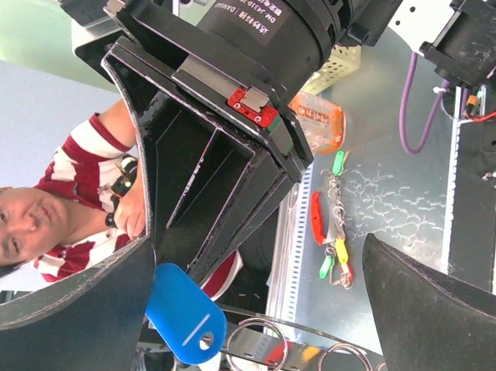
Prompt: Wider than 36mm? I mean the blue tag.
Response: No

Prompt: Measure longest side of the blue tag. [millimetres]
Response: About 35mm

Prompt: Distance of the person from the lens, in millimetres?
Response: About 834mm

